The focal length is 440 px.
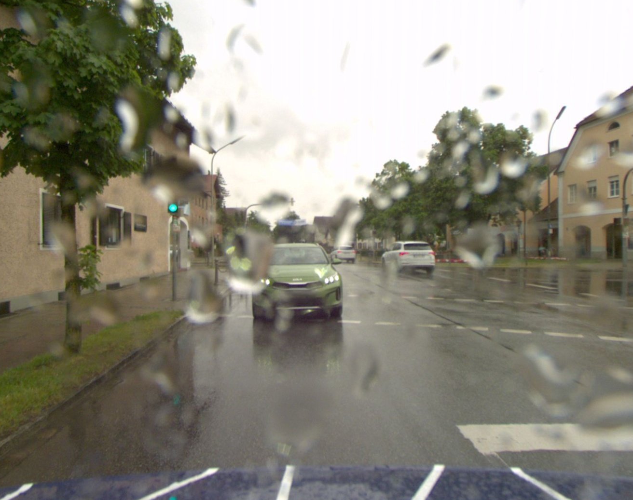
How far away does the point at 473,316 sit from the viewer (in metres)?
9.79

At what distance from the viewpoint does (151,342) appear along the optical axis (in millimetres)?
6874

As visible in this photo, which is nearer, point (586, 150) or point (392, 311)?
point (392, 311)

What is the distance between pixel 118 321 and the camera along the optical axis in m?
8.80

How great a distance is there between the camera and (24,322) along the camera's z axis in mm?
8506

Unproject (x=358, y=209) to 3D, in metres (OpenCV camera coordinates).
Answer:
(6.88, -7.01, 77.74)

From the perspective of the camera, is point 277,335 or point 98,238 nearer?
point 277,335

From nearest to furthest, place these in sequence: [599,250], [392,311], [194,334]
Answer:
[194,334] → [392,311] → [599,250]

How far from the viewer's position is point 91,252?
12122 millimetres

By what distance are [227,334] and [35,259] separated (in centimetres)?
520

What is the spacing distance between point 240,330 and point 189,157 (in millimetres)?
16163

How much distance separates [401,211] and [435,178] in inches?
670

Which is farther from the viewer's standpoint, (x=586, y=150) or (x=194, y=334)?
(x=586, y=150)

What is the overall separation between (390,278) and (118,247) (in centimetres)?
1121

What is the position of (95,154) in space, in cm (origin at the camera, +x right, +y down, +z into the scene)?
(-242, -104, 461)

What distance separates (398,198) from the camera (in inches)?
2281

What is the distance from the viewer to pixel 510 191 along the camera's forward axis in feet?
122

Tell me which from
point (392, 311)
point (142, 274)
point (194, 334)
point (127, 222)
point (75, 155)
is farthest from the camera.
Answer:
point (142, 274)

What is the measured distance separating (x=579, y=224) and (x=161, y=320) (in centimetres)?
3981

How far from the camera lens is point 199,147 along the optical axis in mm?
23676

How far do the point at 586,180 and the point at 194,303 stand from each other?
37666mm

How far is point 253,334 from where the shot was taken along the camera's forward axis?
7899 mm

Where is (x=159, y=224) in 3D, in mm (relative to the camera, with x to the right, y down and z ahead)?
(-6582, -1029, 17779)
